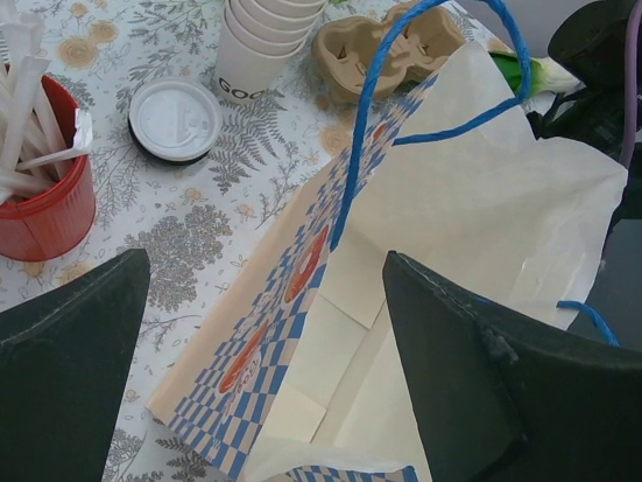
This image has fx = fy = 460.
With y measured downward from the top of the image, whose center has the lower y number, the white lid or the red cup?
the white lid
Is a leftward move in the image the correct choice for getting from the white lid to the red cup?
yes
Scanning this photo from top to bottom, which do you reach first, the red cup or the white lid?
the white lid
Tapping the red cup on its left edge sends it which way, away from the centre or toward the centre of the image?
toward the centre
